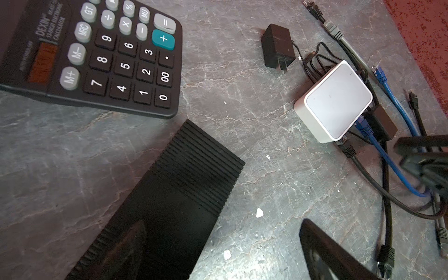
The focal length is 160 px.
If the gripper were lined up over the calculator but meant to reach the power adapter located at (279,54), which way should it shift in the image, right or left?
right
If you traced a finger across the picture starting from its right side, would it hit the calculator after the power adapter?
yes
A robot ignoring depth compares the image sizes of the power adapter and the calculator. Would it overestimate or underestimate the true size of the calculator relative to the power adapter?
overestimate
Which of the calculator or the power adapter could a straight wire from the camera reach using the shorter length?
the calculator
